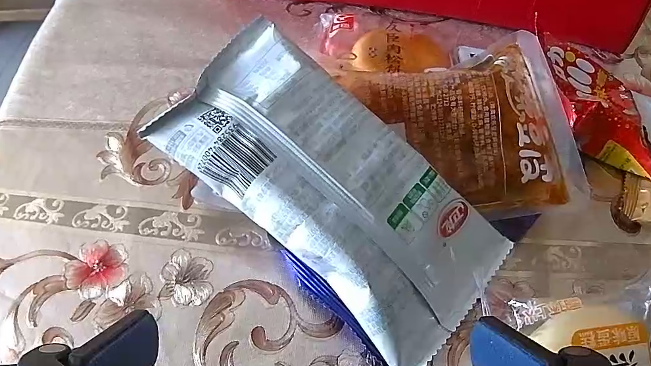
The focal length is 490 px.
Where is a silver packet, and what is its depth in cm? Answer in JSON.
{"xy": [319, 191], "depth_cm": 17.0}
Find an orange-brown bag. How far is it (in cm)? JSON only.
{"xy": [477, 132], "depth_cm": 20.3}
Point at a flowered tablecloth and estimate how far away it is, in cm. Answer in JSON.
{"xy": [69, 184], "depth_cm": 22.3}
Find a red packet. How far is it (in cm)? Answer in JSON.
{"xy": [602, 106], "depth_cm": 21.3}
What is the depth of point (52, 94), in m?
0.256
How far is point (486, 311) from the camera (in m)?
0.198
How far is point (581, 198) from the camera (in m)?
0.227
